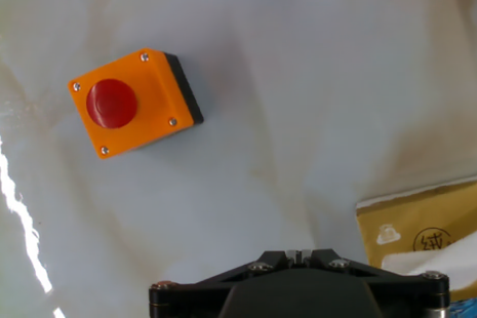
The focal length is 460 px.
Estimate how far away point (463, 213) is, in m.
0.384
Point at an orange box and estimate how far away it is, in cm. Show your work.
Location: (132, 95)
Edge pixels: (84, 123), (186, 79)
Span in the image = sqrt((186 - 84)^2 + (123 - 79)^2) = 111 px
Physical span ≈ 9.5 cm
Depth = focal length * physical span / span in the image = 460 * 9.5 / 111 = 39.4 cm
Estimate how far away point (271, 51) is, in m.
0.438
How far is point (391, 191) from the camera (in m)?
0.439
